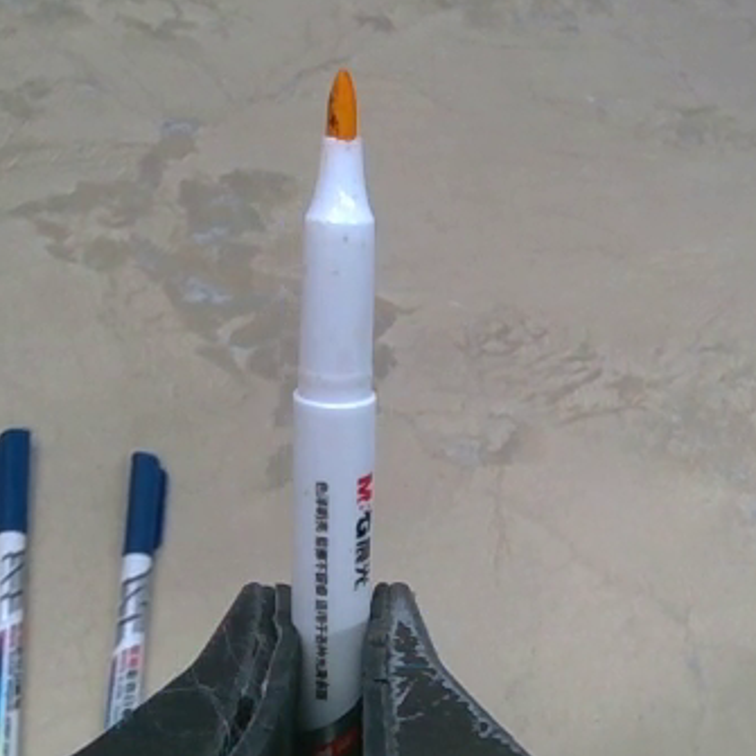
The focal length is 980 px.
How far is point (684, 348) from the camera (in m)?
0.501
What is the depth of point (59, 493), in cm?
35.8
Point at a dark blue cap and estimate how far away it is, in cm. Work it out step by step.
Location: (12, 445)
Edge pixels: (10, 429), (10, 531)
Size in the image = 531 − 429 = 102 px
Physical size ≈ 3.8 cm
Distance from the camera = focal length × physical size ÷ size in the image = 980 × 3.8 ÷ 102 = 36.5 cm
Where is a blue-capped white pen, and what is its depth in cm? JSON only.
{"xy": [145, 468], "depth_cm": 36.3}
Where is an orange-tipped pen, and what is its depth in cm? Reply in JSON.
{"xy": [344, 127], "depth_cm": 10.8}
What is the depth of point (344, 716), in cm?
11.6
